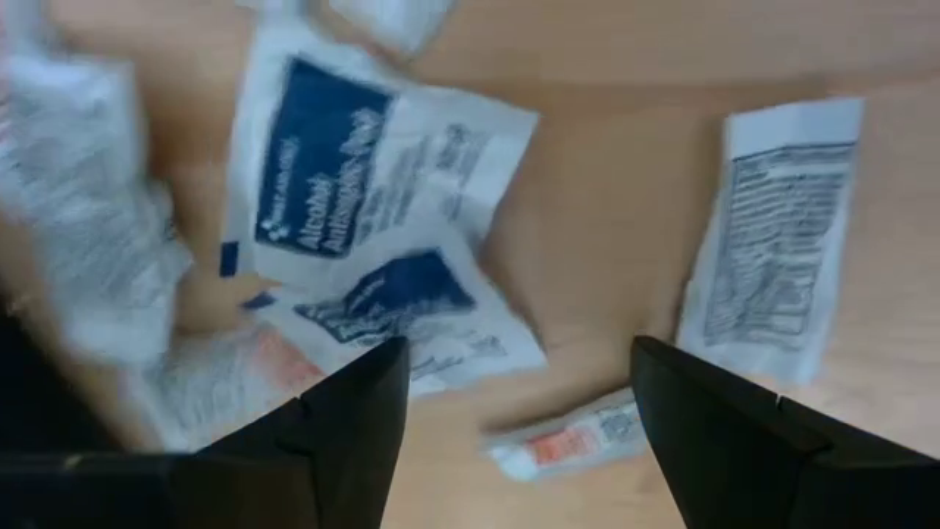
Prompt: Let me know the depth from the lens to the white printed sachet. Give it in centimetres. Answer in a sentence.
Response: From the viewpoint of this photo, the white printed sachet is 9.2 centimetres away.

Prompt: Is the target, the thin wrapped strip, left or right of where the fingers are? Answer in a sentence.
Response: The thin wrapped strip is positioned to the gripper's right.

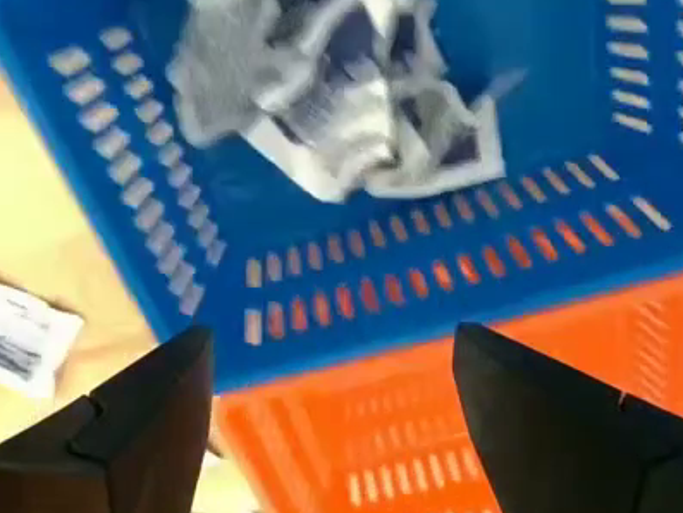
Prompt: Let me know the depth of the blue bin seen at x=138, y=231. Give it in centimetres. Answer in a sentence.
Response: From the viewpoint of this photo, the blue bin seen at x=138, y=231 is 13.8 centimetres away.

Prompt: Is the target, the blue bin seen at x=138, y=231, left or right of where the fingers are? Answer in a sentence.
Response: The blue bin seen at x=138, y=231 is positioned to the gripper's left.

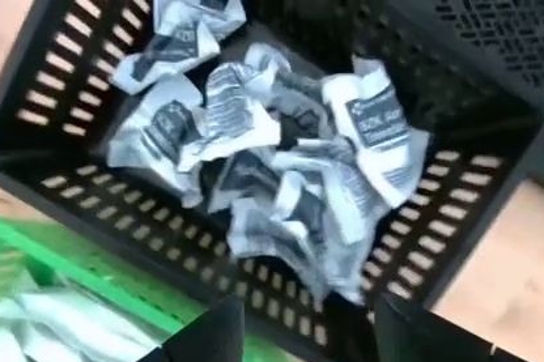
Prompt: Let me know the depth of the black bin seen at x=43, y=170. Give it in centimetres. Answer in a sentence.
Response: From the viewpoint of this photo, the black bin seen at x=43, y=170 is 14.8 centimetres away.

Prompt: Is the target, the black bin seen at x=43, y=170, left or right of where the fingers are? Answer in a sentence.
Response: The black bin seen at x=43, y=170 is positioned to the gripper's left.

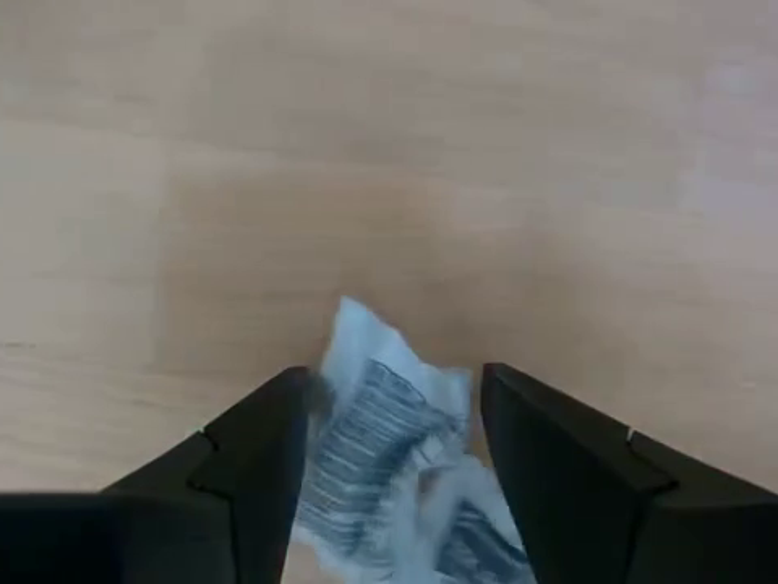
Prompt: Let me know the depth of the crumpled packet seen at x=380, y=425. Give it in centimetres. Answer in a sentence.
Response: From the viewpoint of this photo, the crumpled packet seen at x=380, y=425 is 10.6 centimetres away.

